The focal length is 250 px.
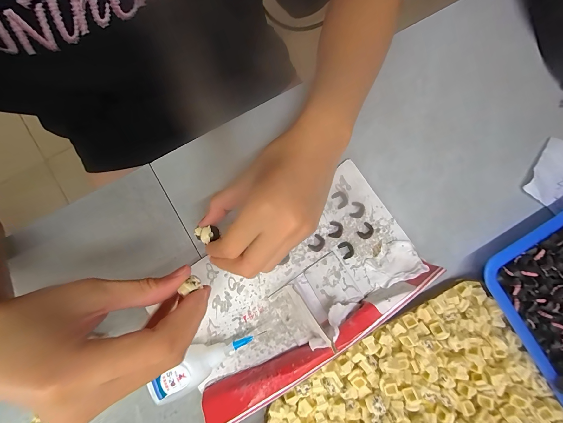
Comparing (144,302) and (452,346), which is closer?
(144,302)

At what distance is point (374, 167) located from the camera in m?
0.260

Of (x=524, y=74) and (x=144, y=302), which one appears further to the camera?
(x=524, y=74)

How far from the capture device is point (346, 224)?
249 mm

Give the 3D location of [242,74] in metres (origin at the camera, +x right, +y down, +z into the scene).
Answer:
(-0.062, -0.217, 0.396)

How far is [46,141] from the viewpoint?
3.249ft

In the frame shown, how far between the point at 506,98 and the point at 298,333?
1.091ft

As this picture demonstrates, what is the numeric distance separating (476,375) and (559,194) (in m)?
0.203

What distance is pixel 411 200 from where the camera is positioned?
0.257 m

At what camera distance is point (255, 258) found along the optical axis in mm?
171

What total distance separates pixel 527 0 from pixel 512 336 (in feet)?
1.217

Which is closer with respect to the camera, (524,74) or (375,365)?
(375,365)

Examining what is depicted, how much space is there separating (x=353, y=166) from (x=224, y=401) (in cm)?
23.9

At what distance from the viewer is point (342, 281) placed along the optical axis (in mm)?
236

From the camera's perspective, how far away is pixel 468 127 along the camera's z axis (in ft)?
0.890

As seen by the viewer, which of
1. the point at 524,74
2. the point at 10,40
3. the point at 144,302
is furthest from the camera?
the point at 524,74

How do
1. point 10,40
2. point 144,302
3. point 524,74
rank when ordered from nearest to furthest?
point 144,302
point 10,40
point 524,74

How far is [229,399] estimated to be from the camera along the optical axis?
0.204m

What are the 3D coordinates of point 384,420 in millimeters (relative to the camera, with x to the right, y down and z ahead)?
(85, 172, 206)

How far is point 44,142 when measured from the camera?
987mm

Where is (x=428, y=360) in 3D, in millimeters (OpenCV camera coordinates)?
(126, 128, 215)

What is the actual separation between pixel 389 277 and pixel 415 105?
0.617 ft

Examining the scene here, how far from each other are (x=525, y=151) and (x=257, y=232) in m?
0.304
